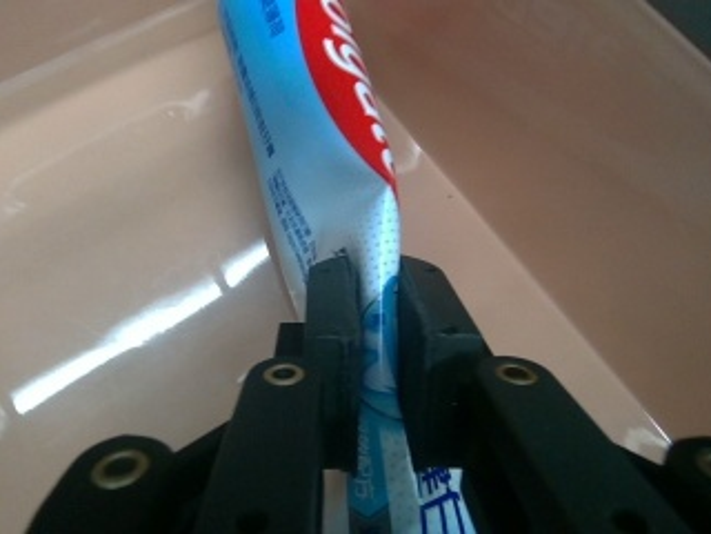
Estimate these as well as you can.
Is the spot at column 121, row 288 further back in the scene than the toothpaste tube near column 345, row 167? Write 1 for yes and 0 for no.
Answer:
1
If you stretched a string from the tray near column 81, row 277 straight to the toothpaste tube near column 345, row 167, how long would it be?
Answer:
approx 93 mm
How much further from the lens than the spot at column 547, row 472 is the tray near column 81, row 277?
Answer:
That's about 85 mm.
